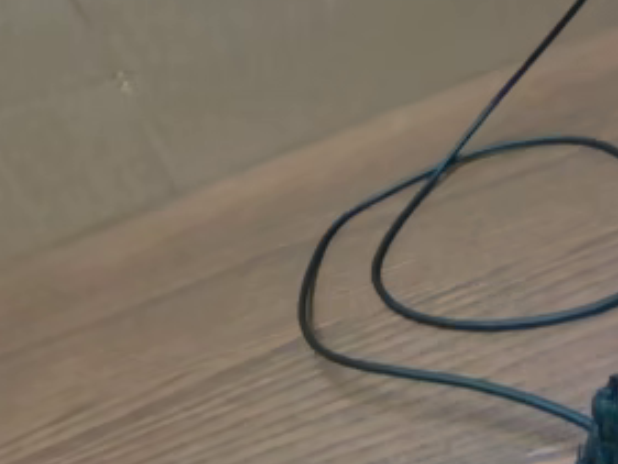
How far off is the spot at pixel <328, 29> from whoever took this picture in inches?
23 inches
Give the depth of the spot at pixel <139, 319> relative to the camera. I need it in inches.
20 inches
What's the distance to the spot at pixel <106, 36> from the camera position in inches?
23 inches
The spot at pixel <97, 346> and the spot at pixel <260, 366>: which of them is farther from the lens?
the spot at pixel <97, 346>
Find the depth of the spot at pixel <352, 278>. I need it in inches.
17 inches
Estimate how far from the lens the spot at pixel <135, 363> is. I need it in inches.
18 inches
